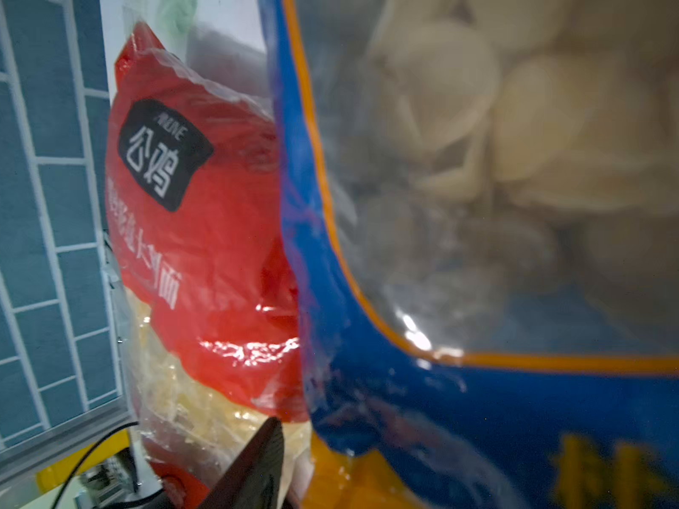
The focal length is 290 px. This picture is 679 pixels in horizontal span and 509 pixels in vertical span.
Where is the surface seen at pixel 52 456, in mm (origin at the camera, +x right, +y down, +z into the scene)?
(-408, 270, 432)

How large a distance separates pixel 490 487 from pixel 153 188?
121 millimetres

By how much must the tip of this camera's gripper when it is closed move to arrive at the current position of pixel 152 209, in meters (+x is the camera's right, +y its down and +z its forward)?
(-0.068, -0.068, 0.009)

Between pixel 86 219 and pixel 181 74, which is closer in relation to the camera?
pixel 181 74

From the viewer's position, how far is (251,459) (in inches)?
3.01

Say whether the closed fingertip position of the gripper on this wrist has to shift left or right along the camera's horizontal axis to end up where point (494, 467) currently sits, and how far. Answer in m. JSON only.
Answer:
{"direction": "right", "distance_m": 0.024}

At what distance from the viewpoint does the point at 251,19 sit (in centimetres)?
12.5

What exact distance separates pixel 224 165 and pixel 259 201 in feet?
0.058

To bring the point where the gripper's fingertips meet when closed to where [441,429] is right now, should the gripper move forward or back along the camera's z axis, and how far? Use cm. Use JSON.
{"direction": "back", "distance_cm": 3.5}

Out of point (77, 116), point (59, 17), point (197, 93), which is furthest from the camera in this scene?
point (77, 116)

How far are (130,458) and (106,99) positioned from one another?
0.575 m

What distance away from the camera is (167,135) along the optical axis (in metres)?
0.102

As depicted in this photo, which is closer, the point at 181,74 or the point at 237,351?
the point at 237,351

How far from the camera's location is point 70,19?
274 mm

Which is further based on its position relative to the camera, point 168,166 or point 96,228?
point 96,228

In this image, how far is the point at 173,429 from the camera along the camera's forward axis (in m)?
0.139

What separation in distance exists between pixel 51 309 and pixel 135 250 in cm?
37.1

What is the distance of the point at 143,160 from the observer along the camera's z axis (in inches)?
4.14

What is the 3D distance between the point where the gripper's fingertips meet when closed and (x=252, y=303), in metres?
0.052

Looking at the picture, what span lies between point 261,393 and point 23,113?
1.153 ft

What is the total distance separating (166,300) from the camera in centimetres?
9.9

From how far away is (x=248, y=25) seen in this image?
0.127m

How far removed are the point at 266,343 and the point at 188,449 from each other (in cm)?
9.8

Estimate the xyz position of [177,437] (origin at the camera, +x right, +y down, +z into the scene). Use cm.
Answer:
(-7.7, 8.2, 14.0)

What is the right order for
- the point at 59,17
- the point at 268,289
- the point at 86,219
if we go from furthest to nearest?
the point at 86,219
the point at 59,17
the point at 268,289

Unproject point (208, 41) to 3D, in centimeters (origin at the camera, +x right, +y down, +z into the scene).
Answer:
(-6.3, -9.6, 14.8)

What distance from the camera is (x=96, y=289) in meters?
0.386
